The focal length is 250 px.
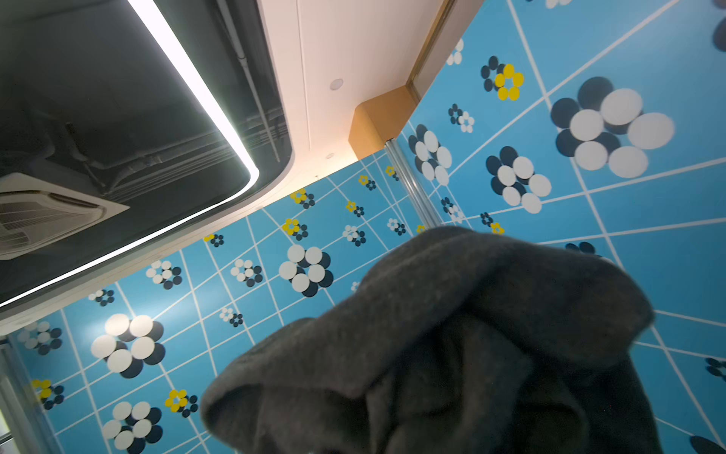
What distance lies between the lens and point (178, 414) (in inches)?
26.55

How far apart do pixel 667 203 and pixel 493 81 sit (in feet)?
1.01

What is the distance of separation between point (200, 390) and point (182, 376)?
0.06 metres

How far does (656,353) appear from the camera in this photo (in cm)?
40.4

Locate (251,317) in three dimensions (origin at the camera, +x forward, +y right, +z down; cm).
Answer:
(73.1, -37.2, 26.3)

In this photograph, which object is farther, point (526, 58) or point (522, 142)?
point (522, 142)

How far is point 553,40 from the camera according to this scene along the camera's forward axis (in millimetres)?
360

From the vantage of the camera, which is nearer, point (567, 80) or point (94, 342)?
point (567, 80)

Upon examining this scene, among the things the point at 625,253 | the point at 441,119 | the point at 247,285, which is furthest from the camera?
the point at 247,285

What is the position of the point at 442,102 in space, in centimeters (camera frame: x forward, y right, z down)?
(60.0, 14.6, -26.1)

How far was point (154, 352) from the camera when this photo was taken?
68.7 cm

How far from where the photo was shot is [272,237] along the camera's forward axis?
2.524ft

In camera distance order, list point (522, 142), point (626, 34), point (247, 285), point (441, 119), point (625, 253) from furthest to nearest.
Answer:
point (247, 285) > point (441, 119) > point (522, 142) > point (625, 253) > point (626, 34)

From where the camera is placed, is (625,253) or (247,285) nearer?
(625,253)

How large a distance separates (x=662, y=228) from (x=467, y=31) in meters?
0.42

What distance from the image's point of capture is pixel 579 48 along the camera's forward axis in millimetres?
338

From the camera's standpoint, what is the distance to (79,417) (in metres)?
0.66

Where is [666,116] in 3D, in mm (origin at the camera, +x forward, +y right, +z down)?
(294, 332, -113)

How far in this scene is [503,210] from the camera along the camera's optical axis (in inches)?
22.72

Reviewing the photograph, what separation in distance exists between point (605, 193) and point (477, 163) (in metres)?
0.25

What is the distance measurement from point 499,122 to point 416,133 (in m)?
0.29

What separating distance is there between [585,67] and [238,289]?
88.1cm

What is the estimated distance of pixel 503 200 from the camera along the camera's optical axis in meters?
0.57
